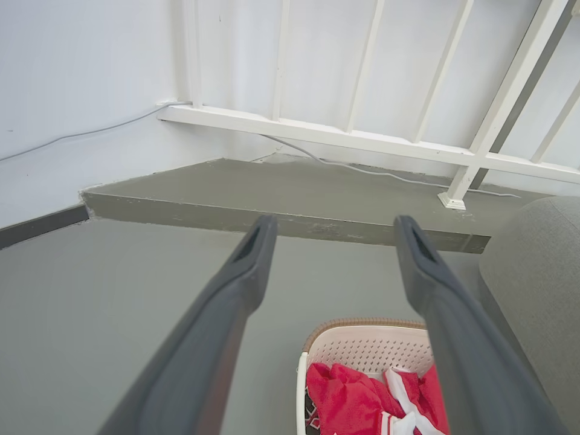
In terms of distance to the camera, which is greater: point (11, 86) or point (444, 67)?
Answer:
point (444, 67)
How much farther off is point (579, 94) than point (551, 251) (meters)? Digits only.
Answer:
0.209
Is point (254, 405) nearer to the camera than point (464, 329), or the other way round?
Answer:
point (464, 329)
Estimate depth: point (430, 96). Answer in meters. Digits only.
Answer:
0.698
